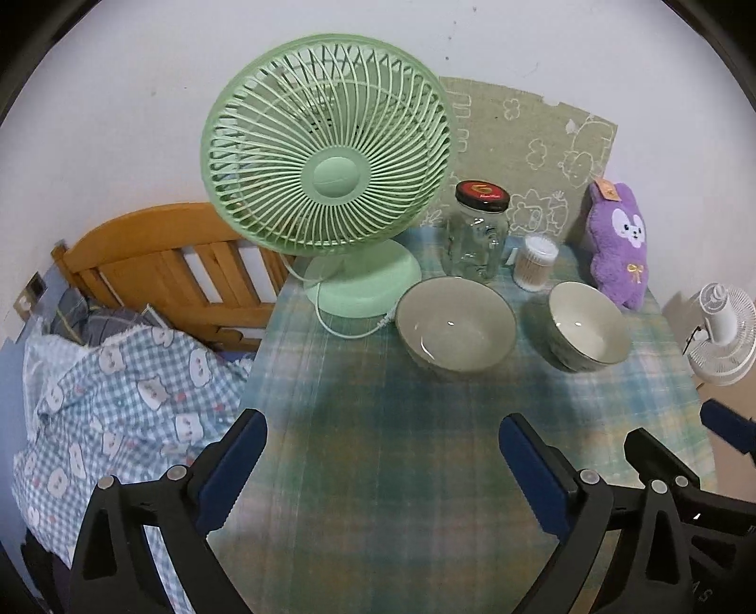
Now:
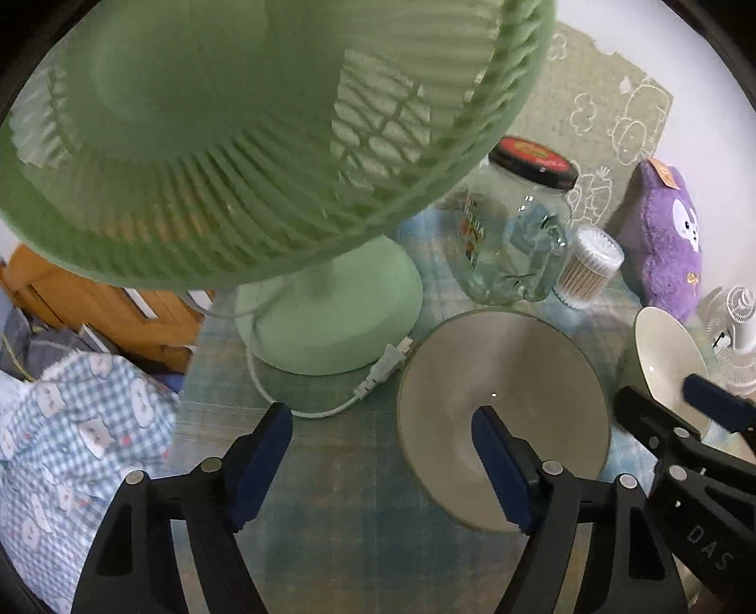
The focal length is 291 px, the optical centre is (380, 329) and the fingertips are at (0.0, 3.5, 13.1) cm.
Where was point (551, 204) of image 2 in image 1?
[492, 221]
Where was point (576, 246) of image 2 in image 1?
[523, 247]
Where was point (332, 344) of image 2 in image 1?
[365, 301]
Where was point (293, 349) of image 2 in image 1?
[342, 303]
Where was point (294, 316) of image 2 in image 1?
[344, 285]
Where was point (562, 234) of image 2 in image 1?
[500, 238]
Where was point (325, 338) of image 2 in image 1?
[361, 298]
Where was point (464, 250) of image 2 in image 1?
[447, 252]
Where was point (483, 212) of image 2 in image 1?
[454, 228]
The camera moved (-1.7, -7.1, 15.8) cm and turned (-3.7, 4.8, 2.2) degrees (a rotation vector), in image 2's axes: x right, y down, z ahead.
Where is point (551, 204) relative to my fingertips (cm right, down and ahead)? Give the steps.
In image 1: (492, 221)
Lens distortion: too large to triangulate
Depth by eye ≈ 16.5 cm
Right of the camera ≈ 12.0 cm
Down from the camera ≈ -8.8 cm
Offset = (right, down, depth) - fingertips = (12.0, -8.8, 16.5) - (0.0, 3.5, 13.1) = (12.0, -12.3, 3.4) cm
Would closing now pinch that exact spot? no
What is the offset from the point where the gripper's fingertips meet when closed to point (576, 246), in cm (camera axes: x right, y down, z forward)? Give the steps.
In image 1: (523, 247)
Lens distortion: too large to triangulate
Depth by eye ≈ 22.3 cm
Right of the camera ≈ 18.6 cm
Down from the camera ≈ -7.9 cm
Offset = (right, down, depth) - fingertips = (18.6, -7.9, 22.3) - (0.0, 3.5, 13.1) = (18.6, -11.4, 9.2) cm
Would closing now pinch that exact spot? no
